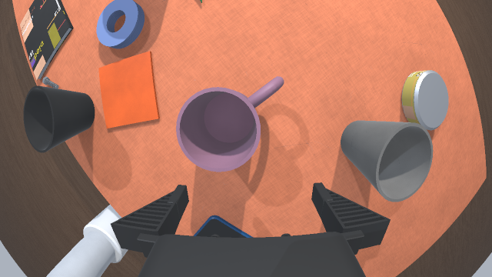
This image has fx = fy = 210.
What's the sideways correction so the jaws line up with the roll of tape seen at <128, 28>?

Left: 150mm

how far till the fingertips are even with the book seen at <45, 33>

107mm

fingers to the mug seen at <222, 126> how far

108mm

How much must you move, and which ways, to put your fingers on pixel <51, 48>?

Left: 328mm, up: 170mm, forward: 104mm

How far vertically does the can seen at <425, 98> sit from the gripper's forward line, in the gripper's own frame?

Up: 81mm

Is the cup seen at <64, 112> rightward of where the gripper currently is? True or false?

False

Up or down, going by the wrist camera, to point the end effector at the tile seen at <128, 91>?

Up

